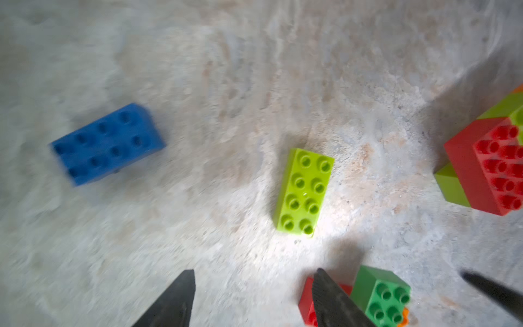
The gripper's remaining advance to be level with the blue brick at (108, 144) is 51 millimetres.
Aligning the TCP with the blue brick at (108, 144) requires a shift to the left.
